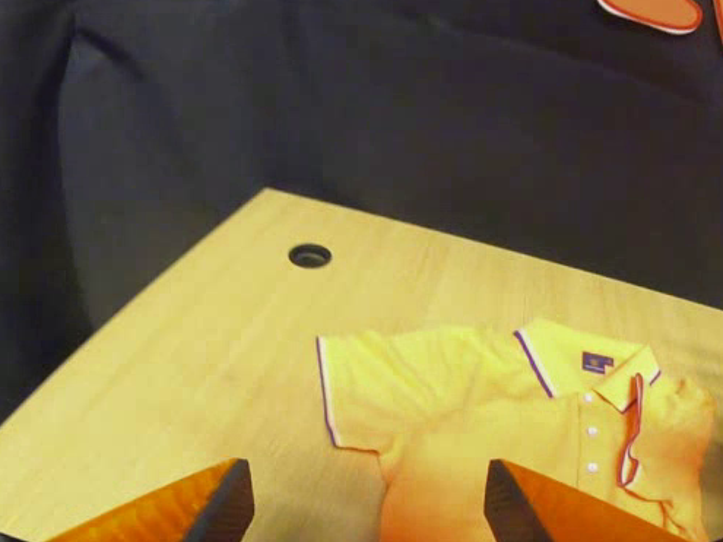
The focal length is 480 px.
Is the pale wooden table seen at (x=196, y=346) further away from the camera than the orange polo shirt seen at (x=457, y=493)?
yes
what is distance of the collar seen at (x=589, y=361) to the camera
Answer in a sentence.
It's roughly 17.8 in from the lens.
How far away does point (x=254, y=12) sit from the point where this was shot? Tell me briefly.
Roughly 21.1 in.
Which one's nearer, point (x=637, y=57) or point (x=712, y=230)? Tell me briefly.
Point (x=637, y=57), it seems.
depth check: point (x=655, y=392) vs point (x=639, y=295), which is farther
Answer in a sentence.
Point (x=639, y=295) is further away.
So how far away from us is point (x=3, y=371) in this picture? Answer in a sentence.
The camera is 23.3 in from point (x=3, y=371).
